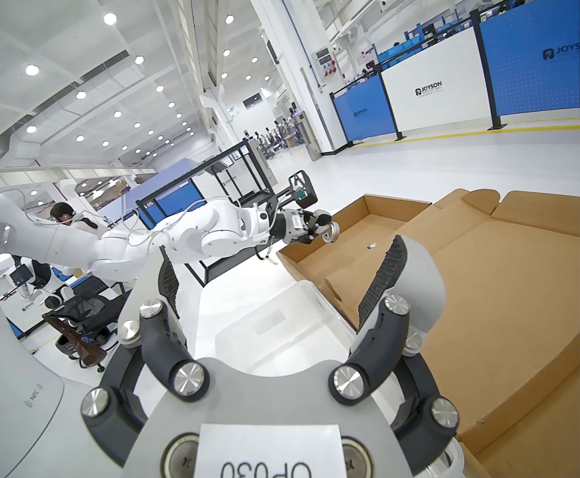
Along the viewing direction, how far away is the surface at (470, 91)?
2.24 meters

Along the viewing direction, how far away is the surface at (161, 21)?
3.06 meters

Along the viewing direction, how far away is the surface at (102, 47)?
2.92 meters

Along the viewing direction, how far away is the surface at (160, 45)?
3.56 meters

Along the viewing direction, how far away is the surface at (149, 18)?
2.93 meters

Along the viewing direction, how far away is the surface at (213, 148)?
5.20 meters

